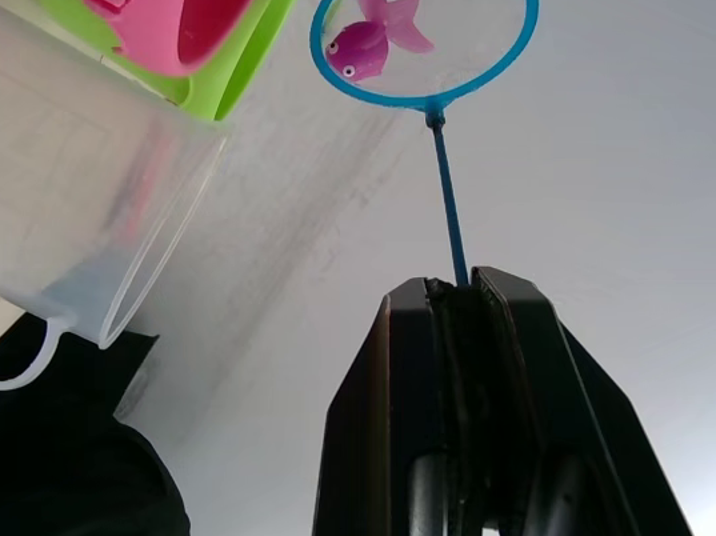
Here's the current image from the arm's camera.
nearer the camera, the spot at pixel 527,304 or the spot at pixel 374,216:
the spot at pixel 527,304
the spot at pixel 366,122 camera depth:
79.7 centimeters
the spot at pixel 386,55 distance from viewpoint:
17.9 centimeters
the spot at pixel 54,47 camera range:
19.9 centimeters
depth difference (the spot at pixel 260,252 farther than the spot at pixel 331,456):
81.4 centimeters
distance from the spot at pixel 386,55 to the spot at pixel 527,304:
13.4 centimeters
